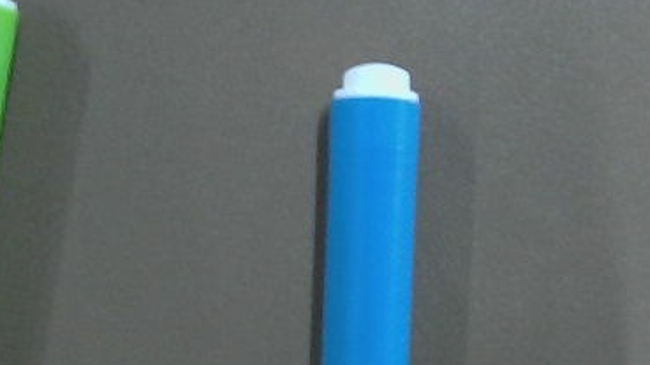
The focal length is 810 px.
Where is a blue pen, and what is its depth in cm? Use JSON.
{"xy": [376, 111], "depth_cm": 13.7}
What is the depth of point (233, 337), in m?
0.151
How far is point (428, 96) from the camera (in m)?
0.151
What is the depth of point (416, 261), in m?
0.152
